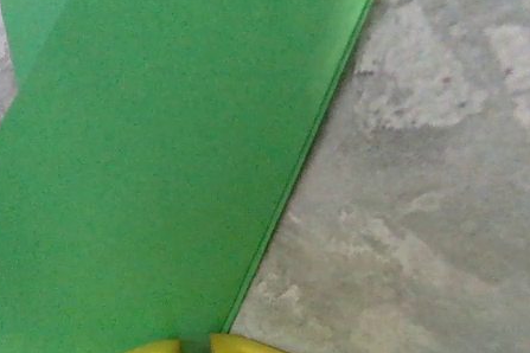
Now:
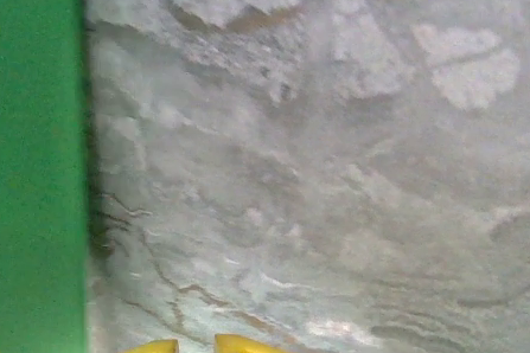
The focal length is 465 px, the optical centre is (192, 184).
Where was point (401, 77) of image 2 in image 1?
[462, 105]
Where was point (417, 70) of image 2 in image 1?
[491, 96]
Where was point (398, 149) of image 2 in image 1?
[450, 208]
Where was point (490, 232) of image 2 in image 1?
out of view
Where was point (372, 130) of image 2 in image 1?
[411, 177]
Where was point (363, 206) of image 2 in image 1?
[390, 277]
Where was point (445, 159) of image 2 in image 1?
[524, 232]
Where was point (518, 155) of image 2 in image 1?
out of view
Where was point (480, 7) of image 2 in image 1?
out of view
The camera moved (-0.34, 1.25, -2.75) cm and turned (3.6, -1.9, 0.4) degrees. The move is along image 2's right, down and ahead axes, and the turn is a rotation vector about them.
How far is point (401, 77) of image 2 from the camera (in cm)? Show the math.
In image 1: (462, 105)
Lens distortion: small
Corrected for the turn = (462, 105) rotated by (-3.6, 1.9, -0.4) degrees = (480, 132)
Parallax in x = 480 − 401 = 79 px
Pixels from centre = 480 − 192 = 288 px
Depth = (focal length × move right − pixels from centre × move ahead) ÷ parallax = (465 × (-0.34) − 288 × (-2.75)) ÷ 79 = (-158.1 − (-792)) ÷ 79 = 633.9 ÷ 79 = 8.0 cm
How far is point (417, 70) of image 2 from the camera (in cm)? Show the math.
In image 1: (491, 96)
Lens distortion: small
Corrected for the turn = (491, 96) rotated by (-3.6, 1.9, -0.4) degrees = (510, 122)
Parallax in x = 510 − 417 = 93 px
Pixels from centre = 510 − 192 = 318 px
Depth = (focal length × move right − pixels from centre × move ahead) ÷ parallax = (465 × (-0.34) − 318 × (-2.75)) ÷ 93 = (-158.1 − (-874.5)) ÷ 93 = 716.4 ÷ 93 = 7.7 cm
